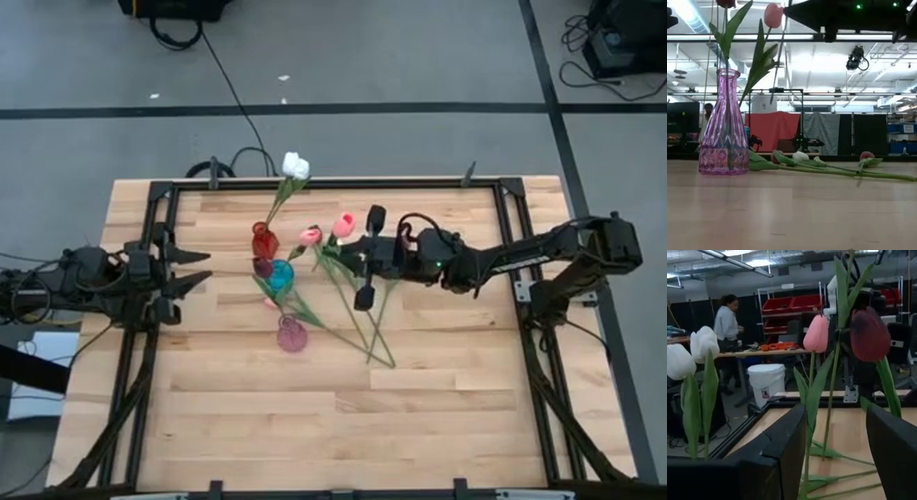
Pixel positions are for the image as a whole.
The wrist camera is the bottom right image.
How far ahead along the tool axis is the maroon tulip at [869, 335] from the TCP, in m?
0.083 m
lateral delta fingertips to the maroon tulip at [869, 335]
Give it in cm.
right: 3.0 cm
